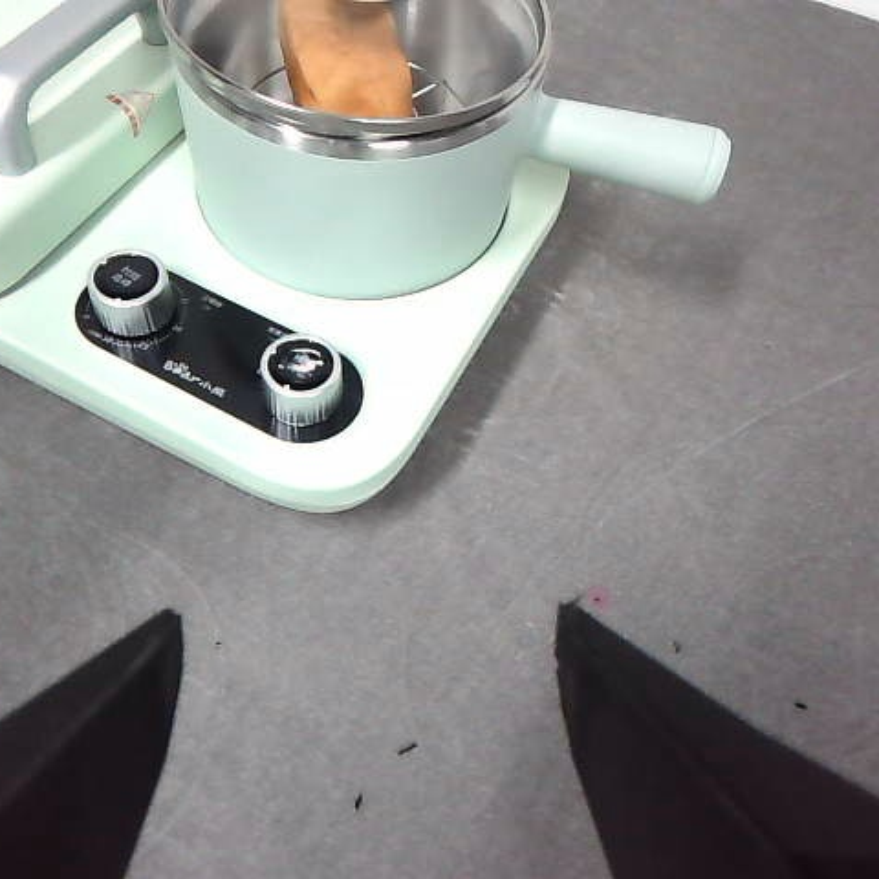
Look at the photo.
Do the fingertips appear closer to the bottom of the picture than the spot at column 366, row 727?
No.
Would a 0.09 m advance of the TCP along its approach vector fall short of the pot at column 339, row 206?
Yes
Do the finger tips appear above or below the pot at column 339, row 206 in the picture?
In the picture, the finger tips are below the pot at column 339, row 206.
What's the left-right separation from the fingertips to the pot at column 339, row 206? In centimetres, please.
Looks like 1.2 cm to the left.
